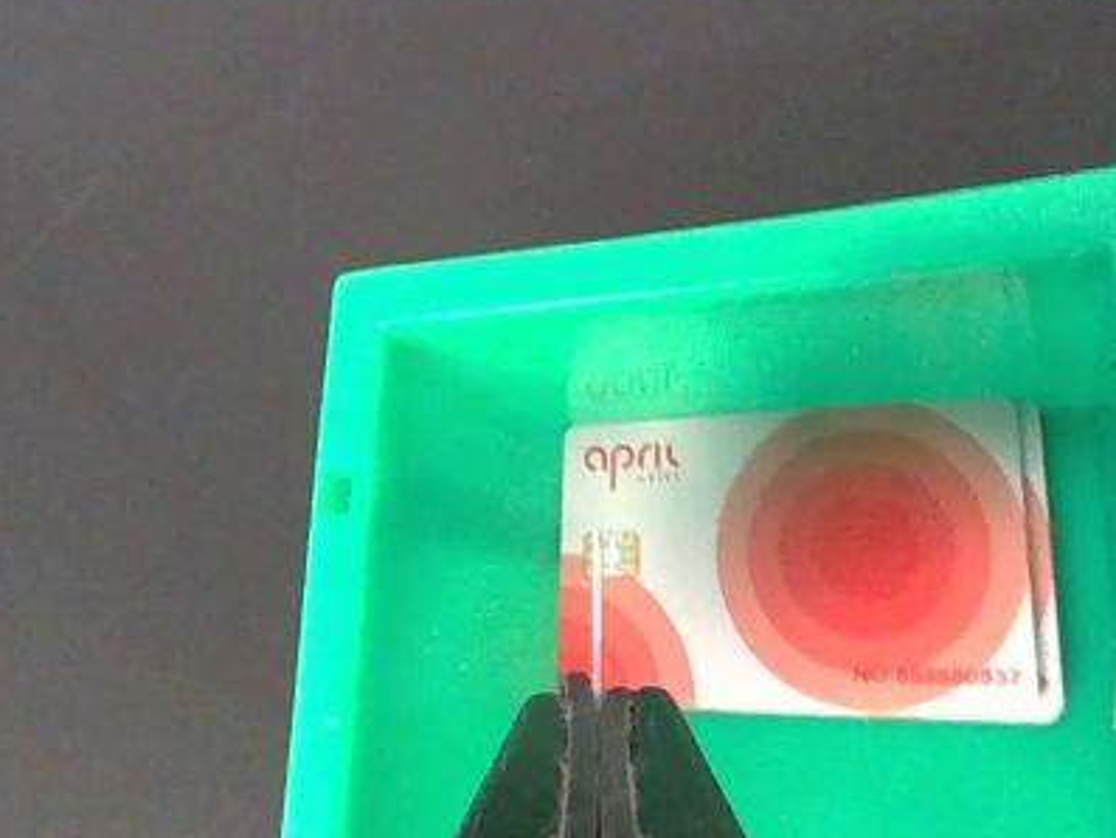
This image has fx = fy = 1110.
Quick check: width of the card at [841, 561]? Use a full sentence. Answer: A gripper closing on the card at [841, 561] needs an opening of about 0.053 metres.
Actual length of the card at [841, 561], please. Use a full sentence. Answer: Judging from the image, the card at [841, 561] is about 0.087 metres long.
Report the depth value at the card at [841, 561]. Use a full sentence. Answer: The card at [841, 561] appears at a camera distance of 0.195 metres.
